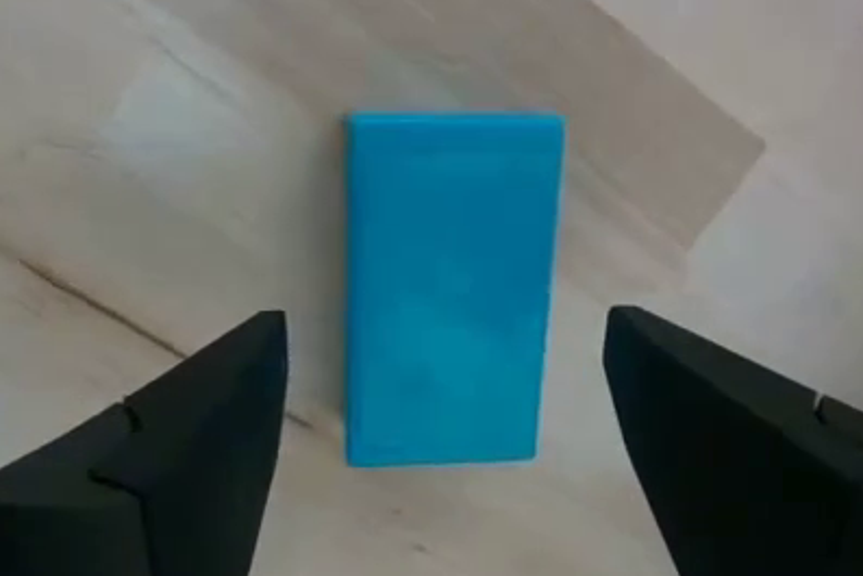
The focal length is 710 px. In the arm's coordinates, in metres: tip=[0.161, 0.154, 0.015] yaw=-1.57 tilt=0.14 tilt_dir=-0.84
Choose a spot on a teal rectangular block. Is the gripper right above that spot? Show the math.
Teal rectangular block: pixel (453, 285)
Going straight down, the gripper lands at: (451, 314)
Error right in the picture ≈ 0.000 m
Error up in the picture ≈ 0.005 m
Picture right, in the arm's axes = (cos(yaw), sin(yaw)) = (cos(-1.57), sin(-1.57)) = (0.001, -1.000)
Picture up, in the arm's axes = (-sin(yaw), cos(yaw)) = (1.000, 0.001)
Move = error right × picture right + error up × picture up = 0.000 × (0.001, -1.000) + 0.005 × (1.000, 0.001) = (0.005, 0.000) m
Goal = tip + move = (0.161, 0.154) + (0.005, 0.000) = (0.166, 0.154) m
Distance to move = √(0.005² + 0.000²) = 0.005 m
Lined up (within 0.02 m)? 0.005 < 0.02, so yes
